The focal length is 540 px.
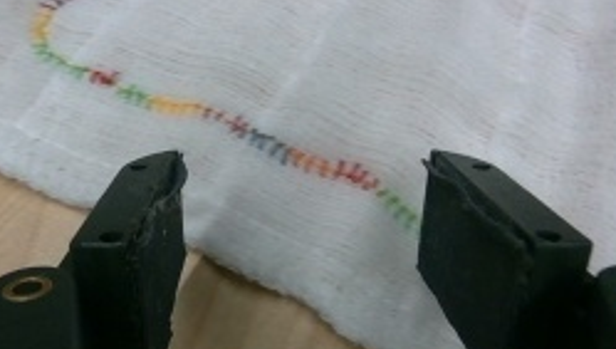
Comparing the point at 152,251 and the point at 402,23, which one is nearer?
the point at 152,251

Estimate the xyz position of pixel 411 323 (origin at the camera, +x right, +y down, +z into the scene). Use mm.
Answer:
(21, 30, 109)

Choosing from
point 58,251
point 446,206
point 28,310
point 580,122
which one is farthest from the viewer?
point 580,122

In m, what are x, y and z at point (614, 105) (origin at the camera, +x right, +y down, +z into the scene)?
(0.074, -0.016, 0.136)

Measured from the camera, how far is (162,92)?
126mm

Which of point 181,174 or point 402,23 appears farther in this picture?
point 402,23

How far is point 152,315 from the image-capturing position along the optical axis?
0.254 ft

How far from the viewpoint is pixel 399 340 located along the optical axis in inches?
4.22

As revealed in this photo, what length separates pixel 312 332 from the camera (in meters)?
0.107

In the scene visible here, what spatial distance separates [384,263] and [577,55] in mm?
76

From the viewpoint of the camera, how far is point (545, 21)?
146 millimetres

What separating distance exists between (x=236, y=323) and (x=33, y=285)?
4.6cm

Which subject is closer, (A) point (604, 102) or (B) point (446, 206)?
(B) point (446, 206)

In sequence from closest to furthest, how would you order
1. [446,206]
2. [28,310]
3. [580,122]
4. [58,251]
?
[28,310] → [446,206] → [58,251] → [580,122]

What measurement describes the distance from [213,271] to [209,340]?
0.57 inches

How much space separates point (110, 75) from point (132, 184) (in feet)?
0.164

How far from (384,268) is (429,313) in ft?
0.041

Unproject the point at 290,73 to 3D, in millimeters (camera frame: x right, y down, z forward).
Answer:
(-4, -24, 131)

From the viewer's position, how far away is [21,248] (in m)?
0.110

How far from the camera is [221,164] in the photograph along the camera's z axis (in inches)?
4.71

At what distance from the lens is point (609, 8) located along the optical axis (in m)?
0.150

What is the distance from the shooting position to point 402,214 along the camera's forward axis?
11.9cm

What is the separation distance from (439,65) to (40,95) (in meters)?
0.096
